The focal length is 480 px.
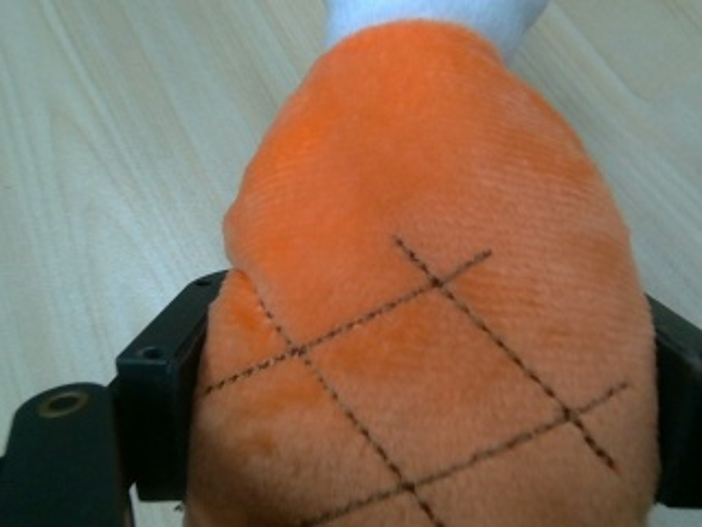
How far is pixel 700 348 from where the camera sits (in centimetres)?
6.6

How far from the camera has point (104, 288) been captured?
146mm

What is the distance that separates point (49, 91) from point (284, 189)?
15.0 centimetres

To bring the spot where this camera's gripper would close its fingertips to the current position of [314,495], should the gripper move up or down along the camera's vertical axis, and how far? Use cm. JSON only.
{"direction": "down", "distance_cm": 2.0}

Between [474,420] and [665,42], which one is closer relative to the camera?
[474,420]

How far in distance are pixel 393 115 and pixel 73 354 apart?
0.127 m

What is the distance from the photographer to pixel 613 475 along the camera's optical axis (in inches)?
2.14

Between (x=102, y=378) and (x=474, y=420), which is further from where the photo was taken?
(x=102, y=378)

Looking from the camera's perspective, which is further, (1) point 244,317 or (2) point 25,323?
(2) point 25,323

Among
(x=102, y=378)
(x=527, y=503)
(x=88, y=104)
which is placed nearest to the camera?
(x=527, y=503)

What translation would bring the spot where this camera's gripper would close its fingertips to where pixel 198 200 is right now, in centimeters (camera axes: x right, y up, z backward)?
(-5.8, 2.6, -3.7)

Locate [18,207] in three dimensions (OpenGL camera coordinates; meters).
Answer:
(-0.109, 0.018, -0.157)

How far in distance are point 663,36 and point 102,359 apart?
0.644 feet

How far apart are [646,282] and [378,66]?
10.3cm

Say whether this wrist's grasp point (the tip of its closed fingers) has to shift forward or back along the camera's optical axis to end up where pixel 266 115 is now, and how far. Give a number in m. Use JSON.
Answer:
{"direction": "forward", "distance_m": 0.042}

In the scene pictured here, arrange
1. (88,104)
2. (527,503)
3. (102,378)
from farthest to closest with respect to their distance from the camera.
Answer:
(88,104) → (102,378) → (527,503)

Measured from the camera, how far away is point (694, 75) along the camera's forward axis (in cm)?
14.1

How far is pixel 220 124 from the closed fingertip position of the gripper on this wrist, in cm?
8.6

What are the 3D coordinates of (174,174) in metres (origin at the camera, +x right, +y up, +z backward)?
(-0.056, 0.028, -0.153)

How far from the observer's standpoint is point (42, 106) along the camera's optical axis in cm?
16.6

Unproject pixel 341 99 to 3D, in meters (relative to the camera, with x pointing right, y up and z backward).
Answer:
(-0.001, 0.023, -0.066)

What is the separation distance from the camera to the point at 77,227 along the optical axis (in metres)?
0.152

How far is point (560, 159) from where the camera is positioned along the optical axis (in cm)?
6.2

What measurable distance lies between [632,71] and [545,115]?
10.4 centimetres

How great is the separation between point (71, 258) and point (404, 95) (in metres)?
0.130

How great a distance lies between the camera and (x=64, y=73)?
0.553 feet

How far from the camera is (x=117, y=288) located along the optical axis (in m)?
0.145
